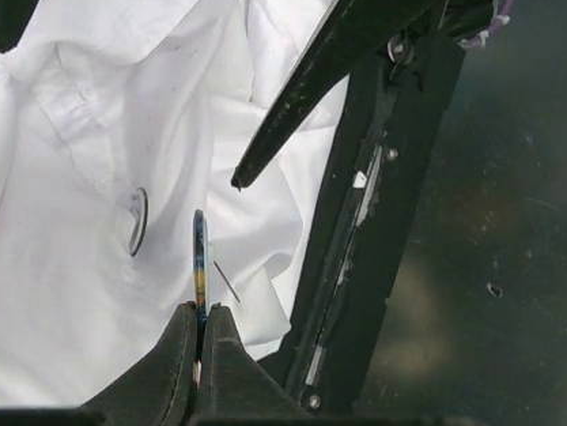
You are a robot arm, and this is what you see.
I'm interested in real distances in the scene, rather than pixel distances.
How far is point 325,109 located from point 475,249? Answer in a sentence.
Taking depth into account, point 325,109 and point 475,249 are 23.0 centimeters apart.

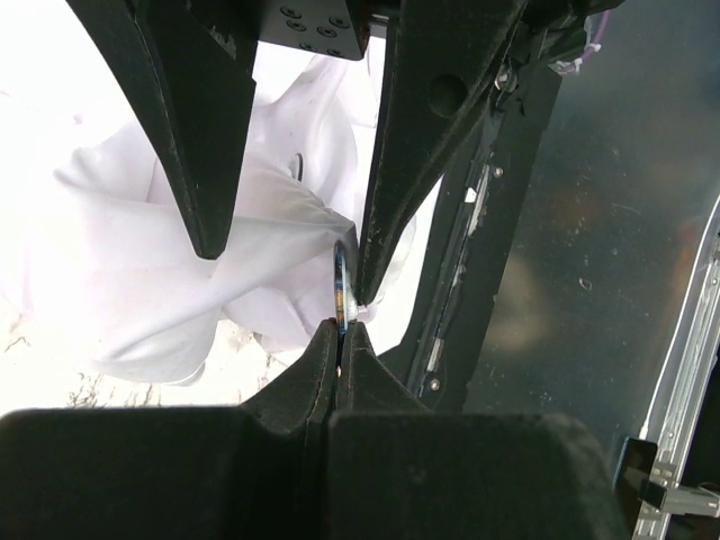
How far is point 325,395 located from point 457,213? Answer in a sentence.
Taking depth into account, point 325,395 and point 457,213 are 40.4 centimeters apart.

